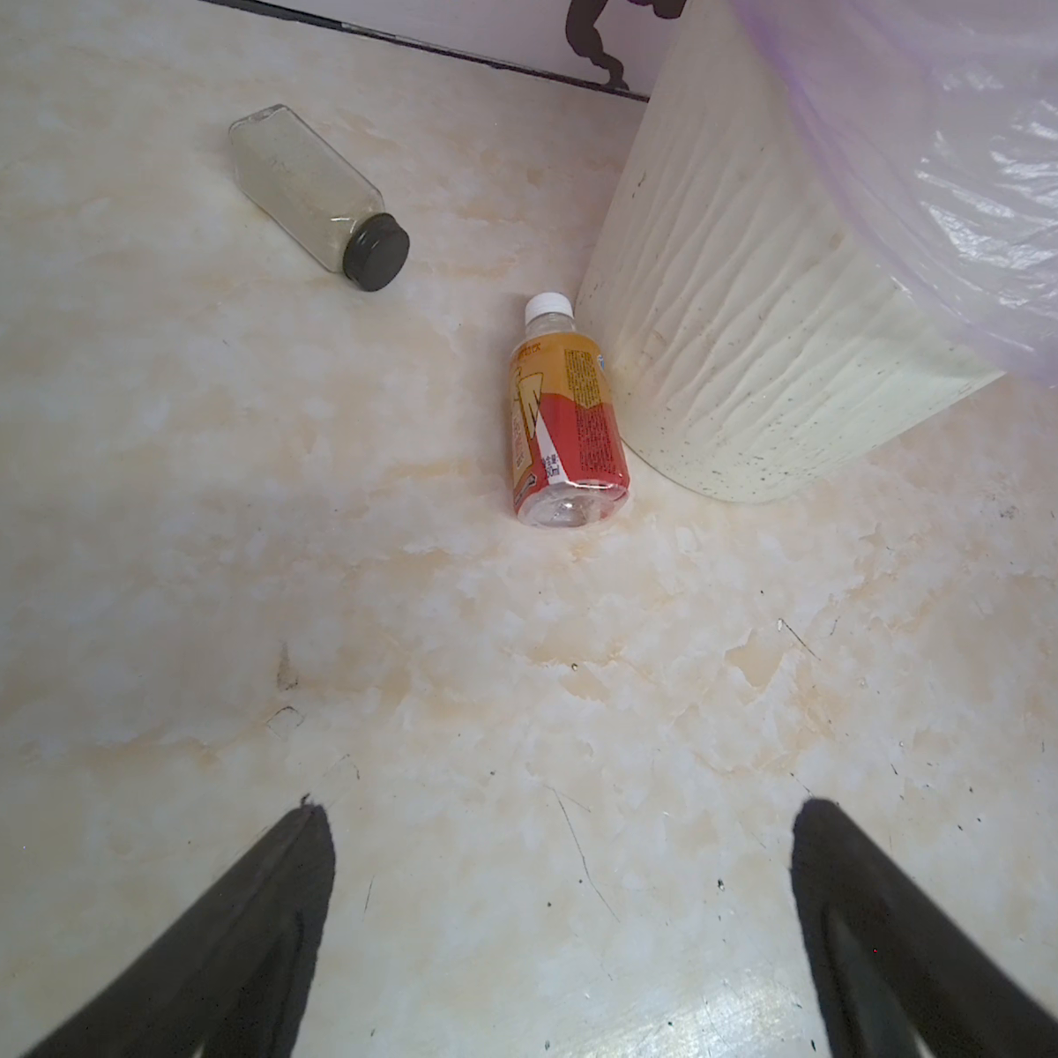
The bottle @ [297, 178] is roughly 5.2cm across.
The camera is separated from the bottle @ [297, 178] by 33.6cm.
